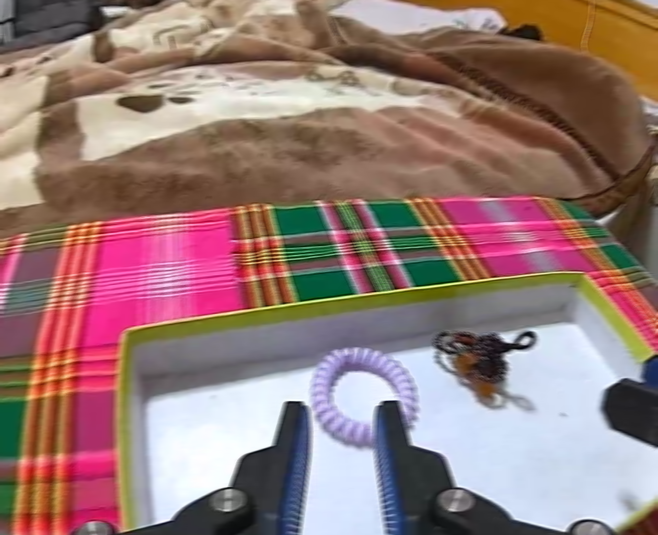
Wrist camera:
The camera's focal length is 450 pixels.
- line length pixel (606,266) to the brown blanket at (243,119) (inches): 19.4
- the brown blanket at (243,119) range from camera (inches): 23.6
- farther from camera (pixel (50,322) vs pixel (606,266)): pixel (606,266)
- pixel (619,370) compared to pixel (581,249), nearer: pixel (619,370)
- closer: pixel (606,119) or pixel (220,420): pixel (220,420)
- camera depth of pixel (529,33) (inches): 39.3
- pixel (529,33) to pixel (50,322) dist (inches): 48.8
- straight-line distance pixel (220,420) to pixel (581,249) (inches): 12.9
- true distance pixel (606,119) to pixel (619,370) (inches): 26.2
